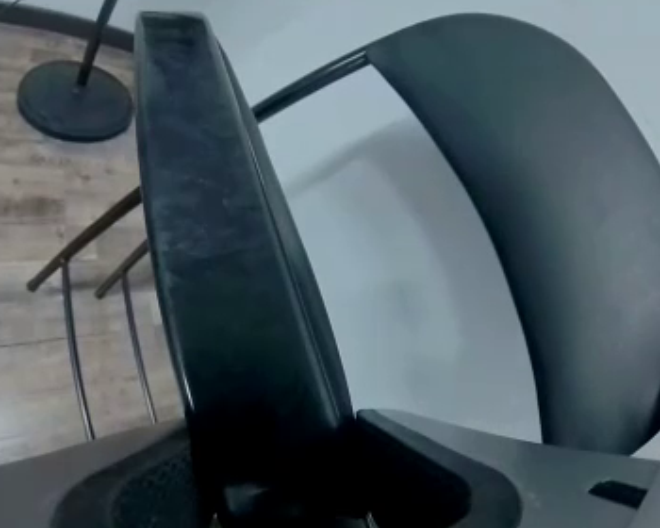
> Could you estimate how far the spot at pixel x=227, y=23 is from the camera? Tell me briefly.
From the lens, the spot at pixel x=227, y=23 is about 71.4 cm away.
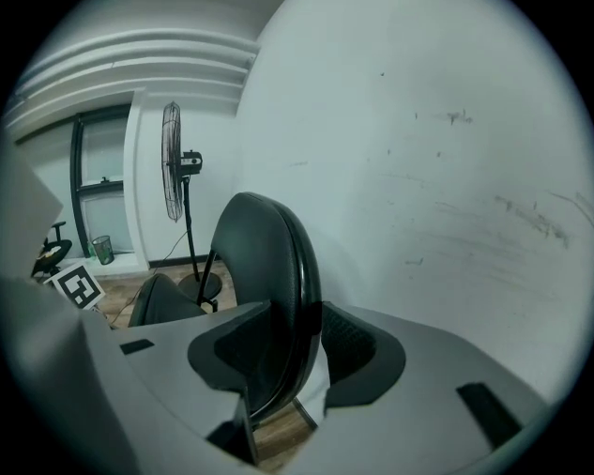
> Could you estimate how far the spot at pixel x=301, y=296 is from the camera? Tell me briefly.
From the lens, the spot at pixel x=301, y=296 is about 10.6 cm away.
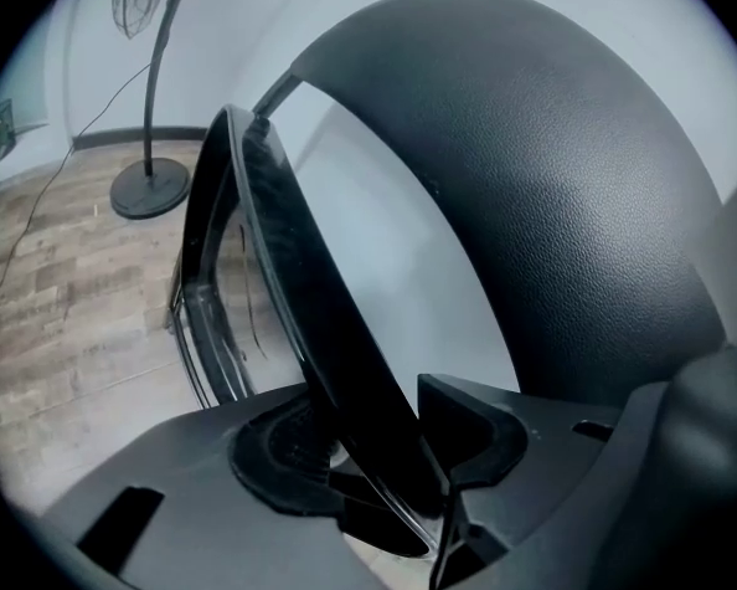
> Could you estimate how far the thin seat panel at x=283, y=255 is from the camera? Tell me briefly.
From the lens, the thin seat panel at x=283, y=255 is about 8.3 cm away.
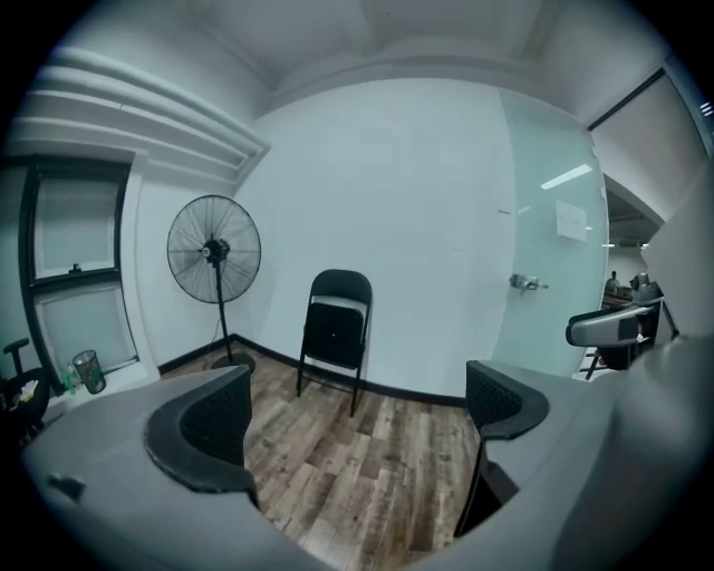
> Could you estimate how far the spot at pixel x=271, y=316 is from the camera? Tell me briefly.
From the lens, the spot at pixel x=271, y=316 is about 142.2 cm away.
